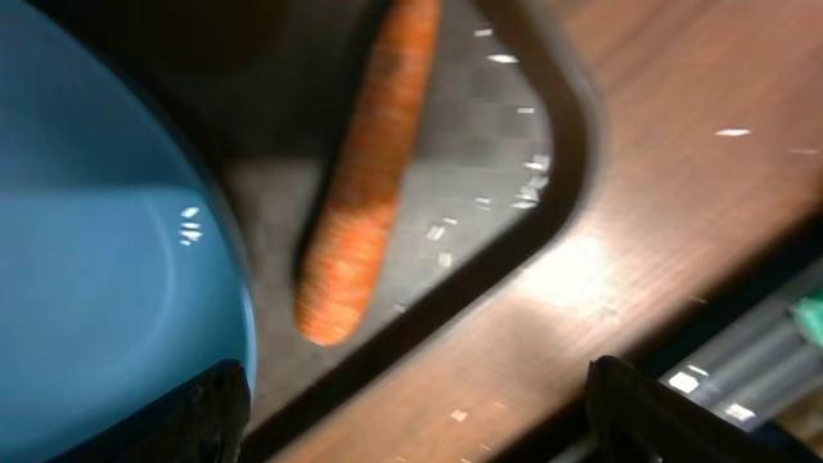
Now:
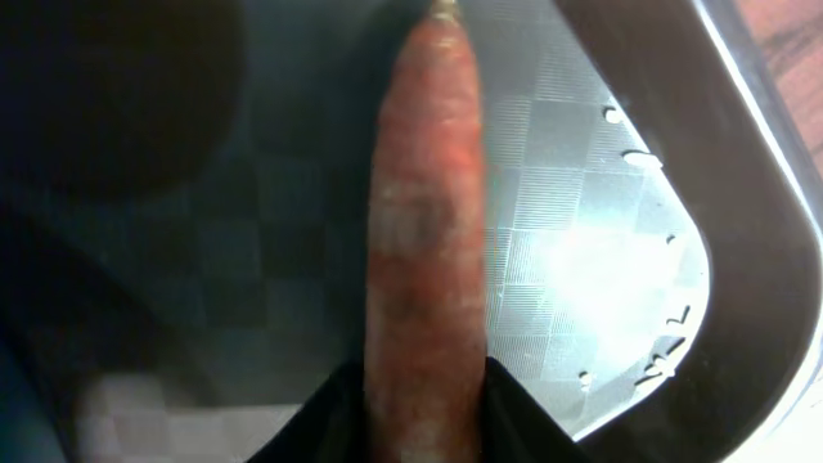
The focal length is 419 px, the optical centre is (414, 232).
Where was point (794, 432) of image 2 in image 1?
[619, 249]
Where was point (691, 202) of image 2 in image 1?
[532, 83]
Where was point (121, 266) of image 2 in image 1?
[207, 116]
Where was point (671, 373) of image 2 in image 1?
[535, 199]
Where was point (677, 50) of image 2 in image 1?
out of view
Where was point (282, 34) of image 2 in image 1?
out of view
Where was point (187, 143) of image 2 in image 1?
[251, 40]
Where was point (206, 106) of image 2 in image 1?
[263, 19]
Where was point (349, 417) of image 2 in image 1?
on the gripper
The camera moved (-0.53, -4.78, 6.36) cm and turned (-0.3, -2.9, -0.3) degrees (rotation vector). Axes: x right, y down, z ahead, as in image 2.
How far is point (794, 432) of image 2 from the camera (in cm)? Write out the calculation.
In image 1: (619, 249)
Lens distortion: small
With the camera's turn undone = (619, 249) rotated by (0.3, 2.9, 0.3) degrees = (646, 248)
Parallax in y = 248 − 432 = -184 px
Pixels from centre = 248 − 232 = 16 px
Depth = (focal length × move down − pixels from centre × move ahead) / parallax = (419 × (-4.78) − 16 × 6.36) / (-184) = (-2002.82 − 101.76) / (-184) = -2104.58 / (-184) = 11.4 cm
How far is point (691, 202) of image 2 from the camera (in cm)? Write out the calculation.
In image 1: (532, 83)
Lens distortion: small
With the camera's turn undone = (532, 83) rotated by (0.3, 2.9, 0.3) degrees = (556, 79)
Parallax in x = 556 − 691 = -135 px
Pixels from centre = 556 − 414 = 142 px
Depth = (focal length × move right − pixels from centre × move ahead) / parallax = (419 × (-0.53) − 142 × 6.36) / (-135) = (-222.07 − 903.12) / (-135) = -1125.19 / (-135) = 8.3 cm
